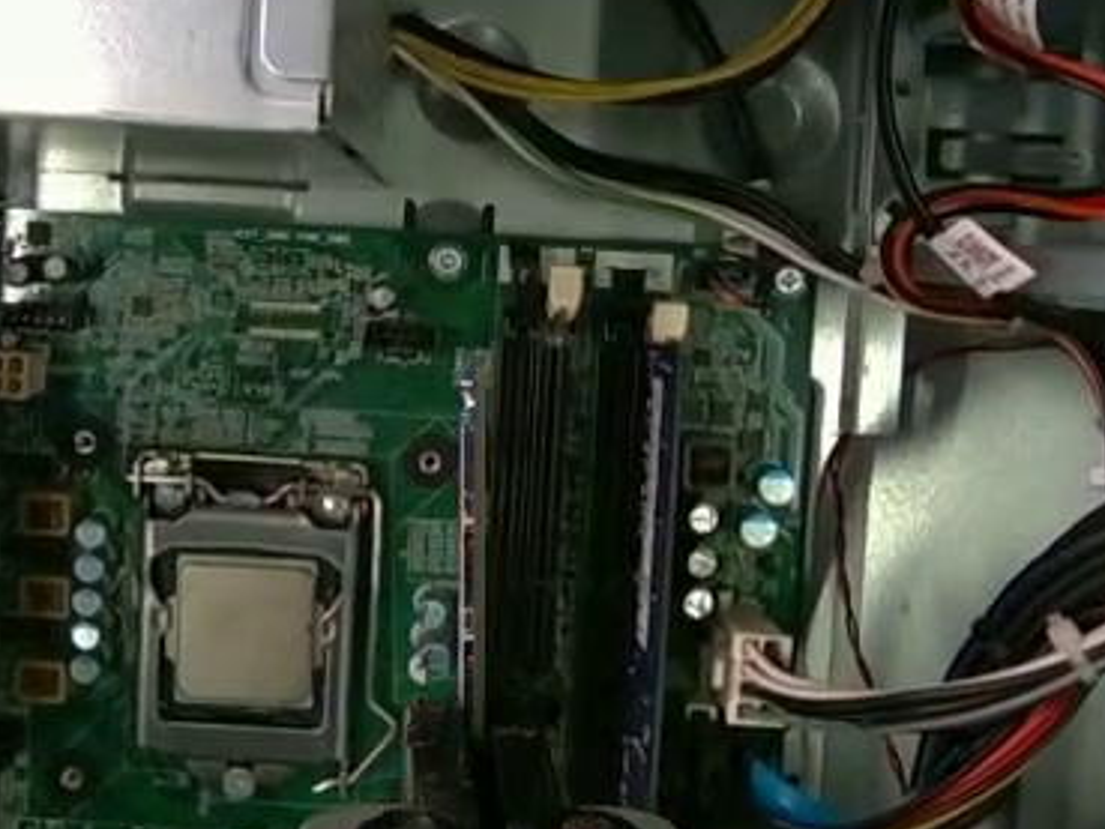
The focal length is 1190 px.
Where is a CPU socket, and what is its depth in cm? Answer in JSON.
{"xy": [250, 540], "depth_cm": 25.2}
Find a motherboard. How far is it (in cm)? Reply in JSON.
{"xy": [112, 525], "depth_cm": 25.7}
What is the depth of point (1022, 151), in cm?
25.4
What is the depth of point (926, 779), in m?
0.21
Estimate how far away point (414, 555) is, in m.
0.26
